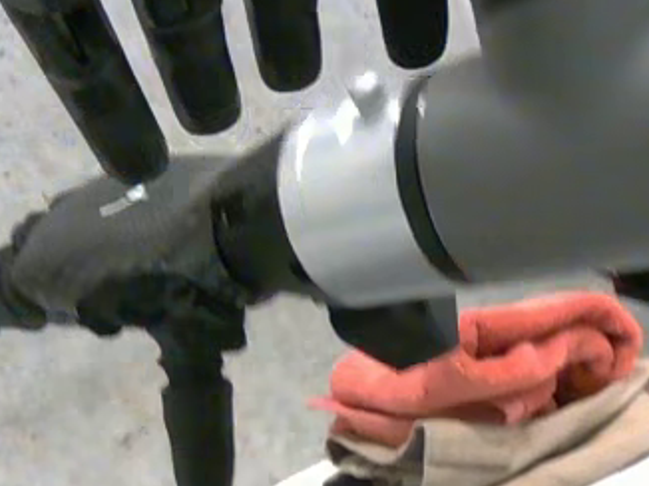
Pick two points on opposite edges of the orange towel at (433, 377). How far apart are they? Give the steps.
Real size ≈ 24.8 cm
Edges: (316, 401), (641, 337)
Size in pixels = √((641 − 316)² + (401 − 337)²) = 331 px
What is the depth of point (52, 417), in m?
0.687
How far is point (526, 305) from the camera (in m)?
0.512
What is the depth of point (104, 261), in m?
0.260
